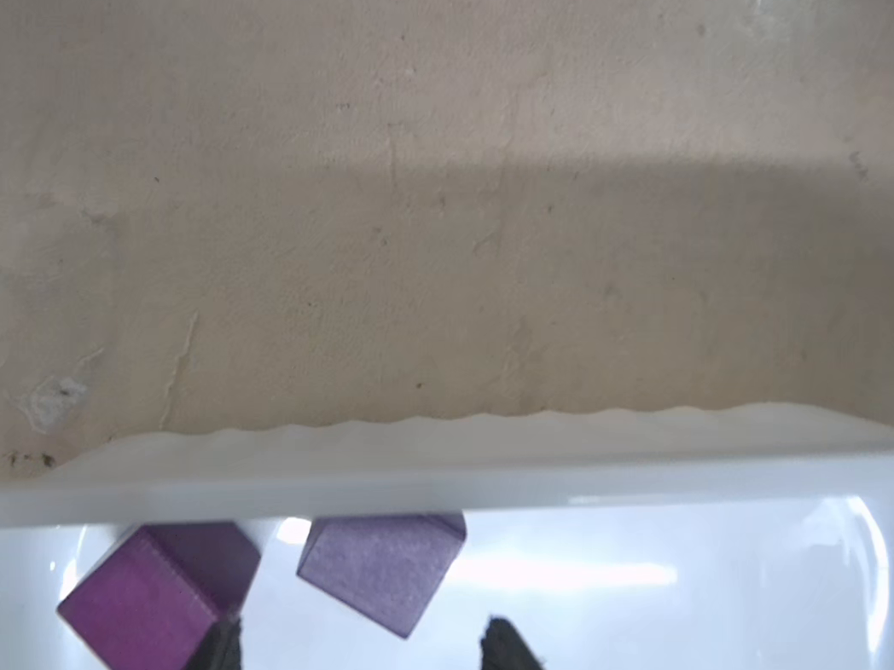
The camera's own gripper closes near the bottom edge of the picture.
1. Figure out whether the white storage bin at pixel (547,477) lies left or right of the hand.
Hmm, right.
